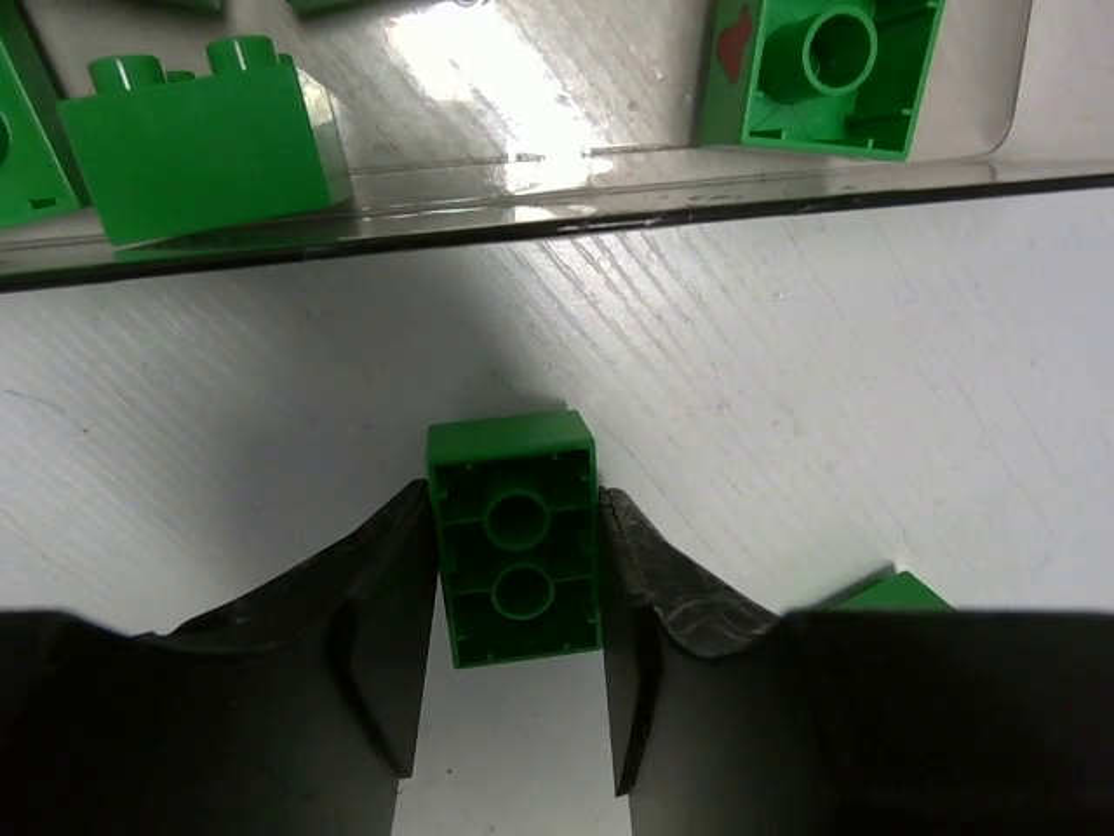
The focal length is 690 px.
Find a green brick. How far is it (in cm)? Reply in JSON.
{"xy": [512, 479], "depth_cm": 13.3}
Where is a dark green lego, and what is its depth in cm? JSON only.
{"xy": [183, 155], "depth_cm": 9.2}
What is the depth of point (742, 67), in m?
0.116
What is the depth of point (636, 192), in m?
0.136
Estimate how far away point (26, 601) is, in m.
0.145
